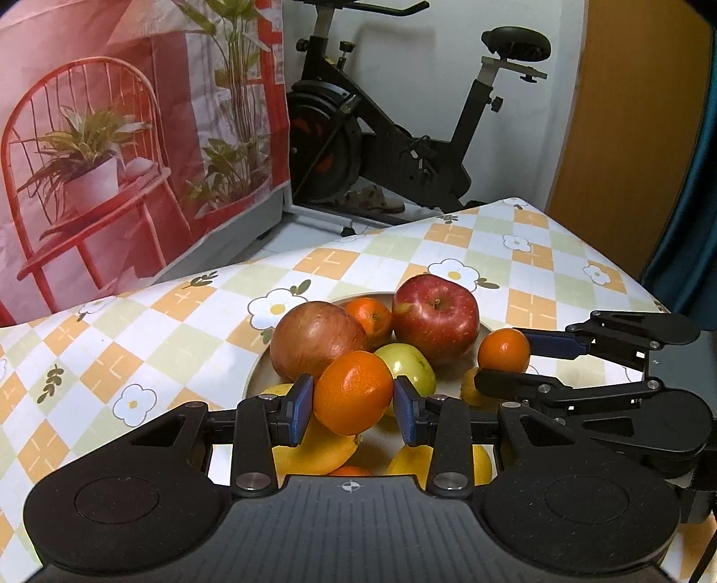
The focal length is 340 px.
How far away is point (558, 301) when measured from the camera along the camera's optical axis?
0.31 metres

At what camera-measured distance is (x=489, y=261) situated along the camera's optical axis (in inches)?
14.07

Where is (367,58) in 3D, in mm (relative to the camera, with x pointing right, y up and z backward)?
(65, 995, -1097)

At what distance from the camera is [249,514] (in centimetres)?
5.2

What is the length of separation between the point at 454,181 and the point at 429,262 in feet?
2.70

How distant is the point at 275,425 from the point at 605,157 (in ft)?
2.61

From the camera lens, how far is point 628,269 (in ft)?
2.07

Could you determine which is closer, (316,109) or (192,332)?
(192,332)

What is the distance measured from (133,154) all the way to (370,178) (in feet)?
2.78

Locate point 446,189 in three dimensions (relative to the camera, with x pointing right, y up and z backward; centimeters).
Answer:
(32.5, 39.0, -107.1)

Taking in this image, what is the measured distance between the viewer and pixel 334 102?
1007mm

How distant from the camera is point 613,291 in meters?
0.32

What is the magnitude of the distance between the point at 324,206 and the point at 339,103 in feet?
1.45

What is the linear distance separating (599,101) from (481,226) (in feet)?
1.54

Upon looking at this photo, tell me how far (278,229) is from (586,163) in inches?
43.01

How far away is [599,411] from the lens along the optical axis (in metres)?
0.13

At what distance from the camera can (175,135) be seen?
2.245 ft

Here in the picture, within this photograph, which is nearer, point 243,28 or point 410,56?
point 243,28

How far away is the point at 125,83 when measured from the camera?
0.48m

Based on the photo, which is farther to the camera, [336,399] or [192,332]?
[192,332]

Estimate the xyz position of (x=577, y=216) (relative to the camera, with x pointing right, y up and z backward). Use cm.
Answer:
(53.1, 20.4, -63.9)

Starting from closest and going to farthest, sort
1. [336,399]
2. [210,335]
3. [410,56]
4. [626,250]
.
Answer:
[336,399], [210,335], [626,250], [410,56]

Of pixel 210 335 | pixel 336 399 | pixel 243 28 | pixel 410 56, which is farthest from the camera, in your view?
pixel 410 56
